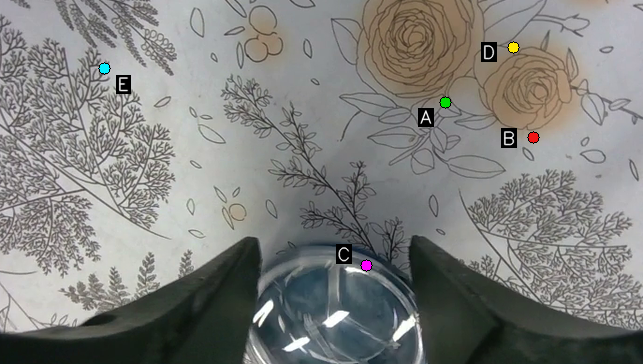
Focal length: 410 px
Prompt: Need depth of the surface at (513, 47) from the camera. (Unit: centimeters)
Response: About 12.8cm

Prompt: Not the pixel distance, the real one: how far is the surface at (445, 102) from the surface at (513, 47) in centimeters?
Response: About 2.7cm

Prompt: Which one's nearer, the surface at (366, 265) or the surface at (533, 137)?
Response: The surface at (533, 137)

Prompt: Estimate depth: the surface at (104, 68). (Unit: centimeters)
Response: About 15.0cm

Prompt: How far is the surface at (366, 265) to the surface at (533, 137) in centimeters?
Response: About 7.7cm

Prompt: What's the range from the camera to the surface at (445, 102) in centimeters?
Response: About 13.7cm

